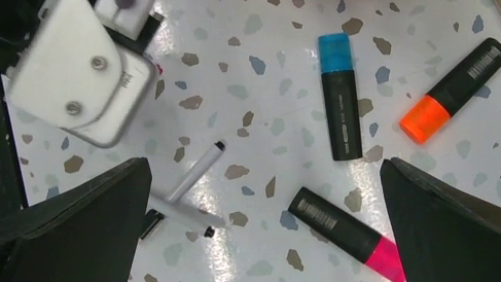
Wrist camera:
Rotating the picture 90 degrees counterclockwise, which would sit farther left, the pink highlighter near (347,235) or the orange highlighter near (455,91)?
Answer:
The orange highlighter.
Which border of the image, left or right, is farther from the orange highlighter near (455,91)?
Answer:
Left.
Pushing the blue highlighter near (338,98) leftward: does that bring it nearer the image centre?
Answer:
Yes.
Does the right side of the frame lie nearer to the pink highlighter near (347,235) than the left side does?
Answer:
Yes.
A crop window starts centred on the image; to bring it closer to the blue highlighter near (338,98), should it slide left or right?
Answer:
Right.
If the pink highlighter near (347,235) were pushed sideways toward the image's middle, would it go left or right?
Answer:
Left.
